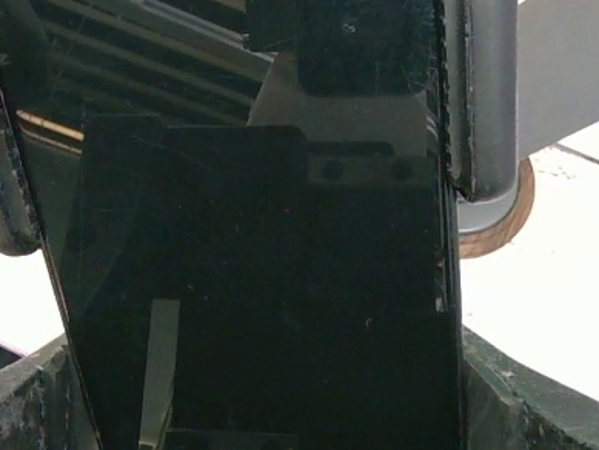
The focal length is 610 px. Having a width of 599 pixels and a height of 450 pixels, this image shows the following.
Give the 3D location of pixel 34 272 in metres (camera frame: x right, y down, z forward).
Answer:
(-0.139, 0.025, 0.315)

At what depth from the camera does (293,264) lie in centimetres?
9.9

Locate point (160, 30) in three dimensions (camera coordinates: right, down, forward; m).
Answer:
(-0.020, -0.028, 0.089)

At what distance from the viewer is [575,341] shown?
31.6cm

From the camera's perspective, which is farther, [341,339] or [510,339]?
[510,339]

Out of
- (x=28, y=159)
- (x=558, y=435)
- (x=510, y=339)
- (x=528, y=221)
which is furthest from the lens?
(x=528, y=221)

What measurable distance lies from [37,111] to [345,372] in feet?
0.216

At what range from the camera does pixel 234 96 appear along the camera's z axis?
0.092 metres

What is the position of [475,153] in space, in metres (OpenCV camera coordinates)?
(0.026, -0.010, 0.089)

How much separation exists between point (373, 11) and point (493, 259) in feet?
0.870

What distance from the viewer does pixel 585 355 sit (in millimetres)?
313

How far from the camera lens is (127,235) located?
3.88 inches

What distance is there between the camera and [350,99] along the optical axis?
91 mm

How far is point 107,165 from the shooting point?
0.095 metres

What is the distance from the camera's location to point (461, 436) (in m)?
0.110

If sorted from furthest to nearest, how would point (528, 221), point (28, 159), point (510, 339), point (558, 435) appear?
point (528, 221) → point (510, 339) → point (28, 159) → point (558, 435)

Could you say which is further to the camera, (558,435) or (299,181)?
(299,181)

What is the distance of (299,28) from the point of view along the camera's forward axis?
88 mm

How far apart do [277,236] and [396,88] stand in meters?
0.029

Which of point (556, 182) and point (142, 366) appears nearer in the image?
point (142, 366)

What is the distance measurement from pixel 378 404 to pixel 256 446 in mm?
24

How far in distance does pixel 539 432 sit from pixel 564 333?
0.866 ft

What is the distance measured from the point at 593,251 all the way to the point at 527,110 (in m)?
0.126
